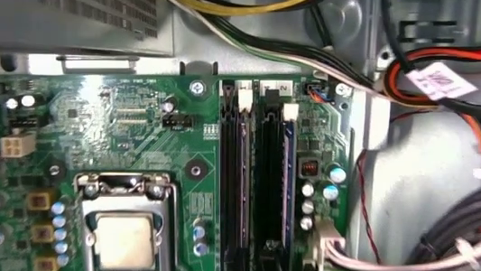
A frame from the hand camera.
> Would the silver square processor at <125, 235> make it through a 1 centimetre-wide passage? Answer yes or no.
no
